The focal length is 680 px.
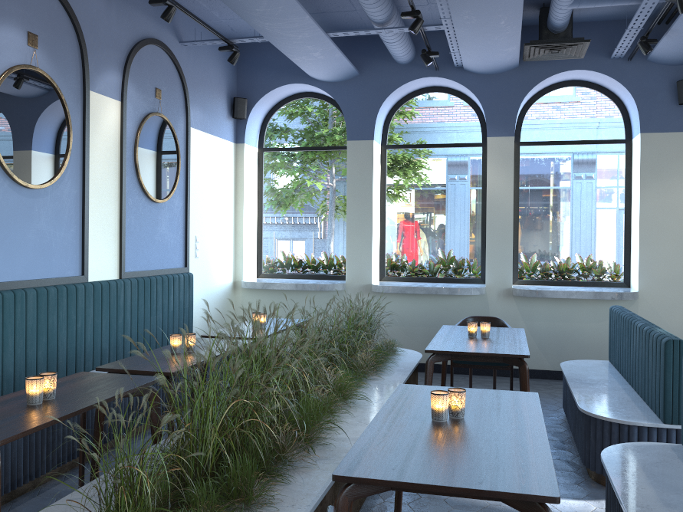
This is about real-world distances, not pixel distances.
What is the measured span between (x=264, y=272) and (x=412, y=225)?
202cm

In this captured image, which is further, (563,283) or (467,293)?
(563,283)

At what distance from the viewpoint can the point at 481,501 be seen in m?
3.98

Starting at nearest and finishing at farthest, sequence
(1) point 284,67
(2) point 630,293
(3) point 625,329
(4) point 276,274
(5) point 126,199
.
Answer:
(3) point 625,329, (5) point 126,199, (2) point 630,293, (1) point 284,67, (4) point 276,274

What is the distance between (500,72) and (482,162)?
1096 mm

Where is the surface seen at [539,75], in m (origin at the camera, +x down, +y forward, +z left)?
(-1.99, 7.49, -2.18)

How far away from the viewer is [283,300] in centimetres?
823

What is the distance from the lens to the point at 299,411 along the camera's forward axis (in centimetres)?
367

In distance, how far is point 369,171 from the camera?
26.1 ft

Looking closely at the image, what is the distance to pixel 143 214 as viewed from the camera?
20.4 feet

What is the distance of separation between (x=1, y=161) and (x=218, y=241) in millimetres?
3602

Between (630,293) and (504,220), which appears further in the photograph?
(504,220)

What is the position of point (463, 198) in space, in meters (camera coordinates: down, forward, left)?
(-0.69, 8.20, -1.47)

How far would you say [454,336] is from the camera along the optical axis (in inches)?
213

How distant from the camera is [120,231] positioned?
5834mm

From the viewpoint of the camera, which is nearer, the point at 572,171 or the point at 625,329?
the point at 625,329

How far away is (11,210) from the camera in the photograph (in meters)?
4.54

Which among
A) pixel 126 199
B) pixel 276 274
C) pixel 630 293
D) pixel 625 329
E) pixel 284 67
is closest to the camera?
pixel 625 329

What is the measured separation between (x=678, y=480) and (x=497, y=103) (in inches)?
208

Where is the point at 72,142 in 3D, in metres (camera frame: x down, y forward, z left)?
(-0.87, 5.17, 2.07)

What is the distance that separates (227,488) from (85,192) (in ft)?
11.2

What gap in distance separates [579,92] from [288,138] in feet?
11.7

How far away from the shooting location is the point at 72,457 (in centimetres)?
436
